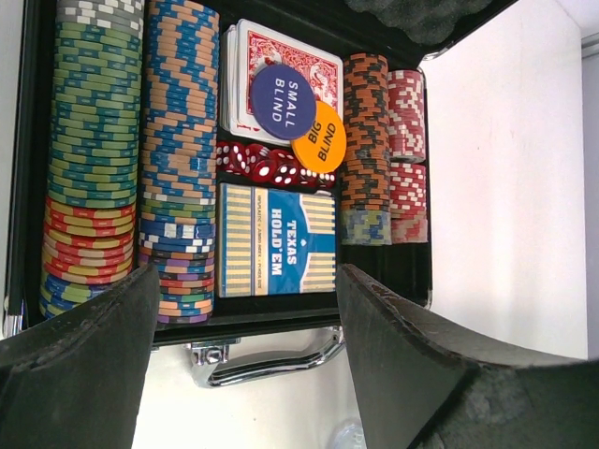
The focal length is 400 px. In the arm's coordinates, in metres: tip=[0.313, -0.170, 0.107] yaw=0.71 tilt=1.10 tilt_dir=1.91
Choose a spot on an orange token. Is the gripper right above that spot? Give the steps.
Orange token: at (320, 147)
Going straight down, the gripper lands at: (182, 272)
Gap right in the image ≈ 0.104 m
Gap up in the image ≈ 0.082 m
Image right, in the arm's axes = (cos(yaw), sin(yaw)) = (cos(0.71), sin(0.71)) = (0.758, 0.652)
Image up, in the arm's axes = (-sin(yaw), cos(yaw)) = (-0.652, 0.758)
Move = gap right * image right + gap up * image up = 0.104 * (0.758, 0.652) + 0.082 * (-0.652, 0.758) = (0.025, 0.130) m
Target = tip + move = (0.313, -0.170) + (0.025, 0.130) = (0.338, -0.040) m
Length of the move = sqrt(0.025^2 + 0.130^2) = 0.132 m
Lined up (within 0.02 m)? 0.132 >= 0.02, so no
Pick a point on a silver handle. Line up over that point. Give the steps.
Silver handle: at (292, 360)
Going straight down, the gripper lands at: (182, 272)
Gap right in the image ≈ 0.105 m
Gap up in the image ≈ -0.064 m
Image right, in the arm's axes = (cos(yaw), sin(yaw)) = (cos(0.71), sin(0.71)) = (0.758, 0.652)
Image up, in the arm's axes = (-sin(yaw), cos(yaw)) = (-0.652, 0.758)
Move = gap right * image right + gap up * image up = 0.105 * (0.758, 0.652) + (-0.064) * (-0.652, 0.758) = (0.121, 0.020) m
Target = tip + move = (0.313, -0.170) + (0.121, 0.020) = (0.434, -0.150) m
Length of the move = sqrt(0.121^2 + 0.020^2) = 0.123 m
Already lined up (within 0.02 m)? 0.123 >= 0.02, so no
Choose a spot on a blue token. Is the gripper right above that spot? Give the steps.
Blue token: at (281, 93)
Going straight down, the gripper lands at: (182, 272)
Gap right in the image ≈ 0.069 m
Gap up in the image ≈ 0.109 m
Image right, in the arm's axes = (cos(yaw), sin(yaw)) = (cos(0.71), sin(0.71)) = (0.758, 0.652)
Image up, in the arm's axes = (-sin(yaw), cos(yaw)) = (-0.652, 0.758)
Move = gap right * image right + gap up * image up = 0.069 * (0.758, 0.652) + 0.109 * (-0.652, 0.758) = (-0.019, 0.128) m
Target = tip + move = (0.313, -0.170) + (-0.019, 0.128) = (0.294, -0.042) m
Length of the move = sqrt((-0.019)^2 + 0.128^2) = 0.129 m
Lined up (within 0.02 m)? 0.129 >= 0.02, so no
